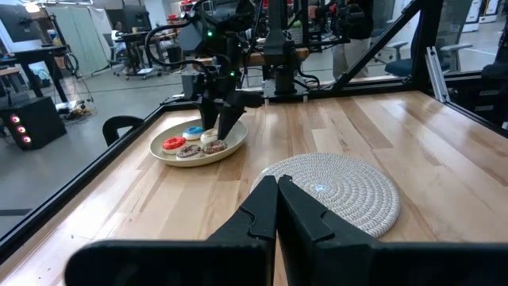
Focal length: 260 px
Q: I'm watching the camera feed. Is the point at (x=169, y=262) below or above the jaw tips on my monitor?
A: below
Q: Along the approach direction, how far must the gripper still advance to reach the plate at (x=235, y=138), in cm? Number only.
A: 42.1
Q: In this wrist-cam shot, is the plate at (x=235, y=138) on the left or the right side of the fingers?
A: left
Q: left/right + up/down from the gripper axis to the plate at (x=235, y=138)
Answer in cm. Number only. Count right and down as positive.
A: [-5.5, 11.8]
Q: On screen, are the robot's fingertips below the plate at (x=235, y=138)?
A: yes
